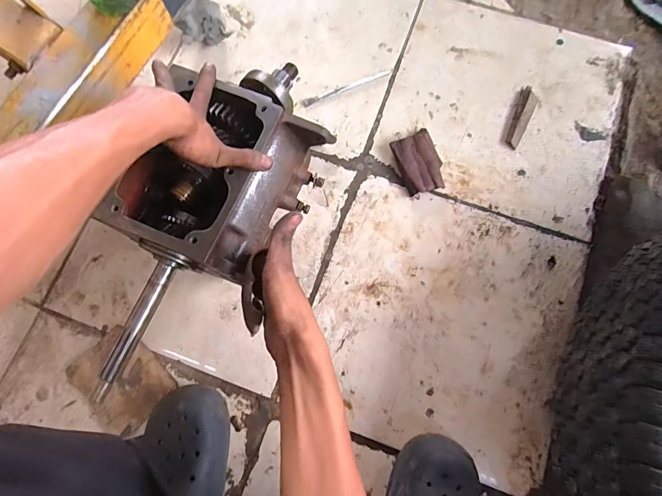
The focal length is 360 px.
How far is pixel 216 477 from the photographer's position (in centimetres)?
48.1

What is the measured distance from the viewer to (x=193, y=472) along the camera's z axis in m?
0.46

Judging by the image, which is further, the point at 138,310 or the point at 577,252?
the point at 577,252

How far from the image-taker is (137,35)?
1.713 feet

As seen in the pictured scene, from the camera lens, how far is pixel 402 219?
60.5 cm

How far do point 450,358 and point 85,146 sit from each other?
52.0 centimetres

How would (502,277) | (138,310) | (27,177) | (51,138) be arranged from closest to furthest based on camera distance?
(27,177) < (51,138) < (138,310) < (502,277)

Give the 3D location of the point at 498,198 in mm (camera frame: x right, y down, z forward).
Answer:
(280, -84, 607)

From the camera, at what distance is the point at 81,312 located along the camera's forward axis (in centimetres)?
57.3

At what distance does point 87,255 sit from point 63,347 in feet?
0.48

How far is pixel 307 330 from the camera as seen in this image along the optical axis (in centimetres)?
32.2

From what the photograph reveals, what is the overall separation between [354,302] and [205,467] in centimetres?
30.0

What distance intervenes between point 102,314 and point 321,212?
386 mm

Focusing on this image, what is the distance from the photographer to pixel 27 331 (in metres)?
0.57

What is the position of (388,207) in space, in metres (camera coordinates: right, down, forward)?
(0.096, -0.067, 0.609)

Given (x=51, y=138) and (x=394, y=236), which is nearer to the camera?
(x=51, y=138)

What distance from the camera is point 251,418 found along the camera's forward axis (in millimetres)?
542

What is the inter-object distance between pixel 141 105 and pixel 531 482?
65.8 cm

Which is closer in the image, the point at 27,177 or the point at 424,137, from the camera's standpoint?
the point at 27,177

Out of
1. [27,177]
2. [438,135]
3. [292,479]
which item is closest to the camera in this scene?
[27,177]

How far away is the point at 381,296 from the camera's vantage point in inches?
22.61

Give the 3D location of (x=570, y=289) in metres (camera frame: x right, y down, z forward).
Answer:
(0.379, 0.065, 0.573)

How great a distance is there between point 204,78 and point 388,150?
329 millimetres
